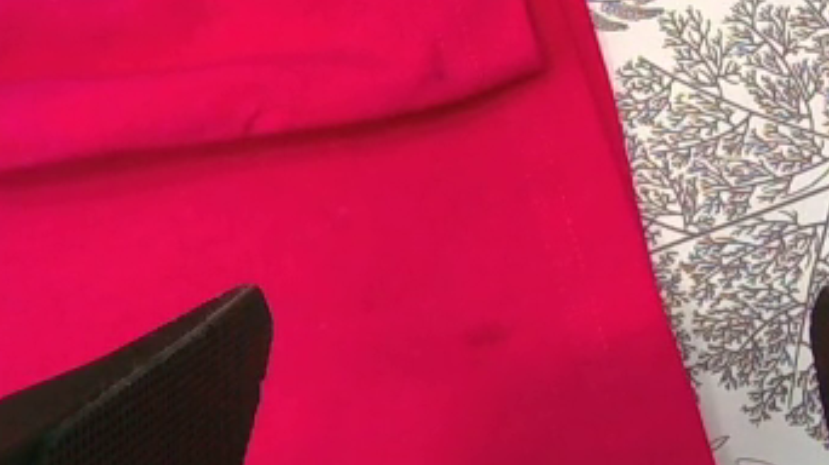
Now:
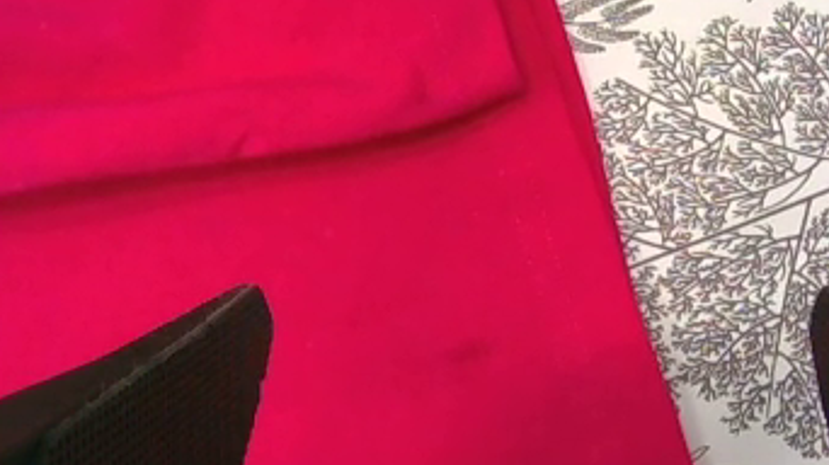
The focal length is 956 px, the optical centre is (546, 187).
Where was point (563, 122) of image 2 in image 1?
[585, 102]
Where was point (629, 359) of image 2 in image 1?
[648, 346]
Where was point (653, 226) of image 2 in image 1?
[675, 210]
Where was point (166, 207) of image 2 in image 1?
[176, 183]
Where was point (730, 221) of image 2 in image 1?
[755, 206]
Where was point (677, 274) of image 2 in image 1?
[699, 260]
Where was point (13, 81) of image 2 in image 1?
[21, 53]
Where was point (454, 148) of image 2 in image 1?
[472, 128]
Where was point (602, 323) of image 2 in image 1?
[621, 309]
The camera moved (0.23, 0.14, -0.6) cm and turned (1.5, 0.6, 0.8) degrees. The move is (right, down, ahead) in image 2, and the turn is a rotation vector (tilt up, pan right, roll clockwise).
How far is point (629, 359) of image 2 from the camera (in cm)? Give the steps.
Match in image 1: (648, 346)
Lens distortion: small
Corrected for the turn = (648, 346) rotated by (-1.5, -0.6, -0.8) degrees = (641, 370)
Parallax in x = 641 − 629 = 12 px
Pixels from centre = 641 − 546 = 95 px
Depth = (focal length × move right − pixels from centre × move ahead) ÷ parallax = (956 × 0.23 − 95 × (-0.6)) ÷ 12 = (219.88 − (-57)) ÷ 12 = 276.88 ÷ 12 = 23.1 cm
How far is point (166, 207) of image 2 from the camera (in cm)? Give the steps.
Match in image 1: (176, 183)
Lens distortion: small
Corrected for the turn = (176, 183) rotated by (-1.5, -0.6, -0.8) degrees = (164, 213)
Parallax in y = 213 − 207 = 6 px, too small to triangulate
Depth by eye ≈ 24.9 cm
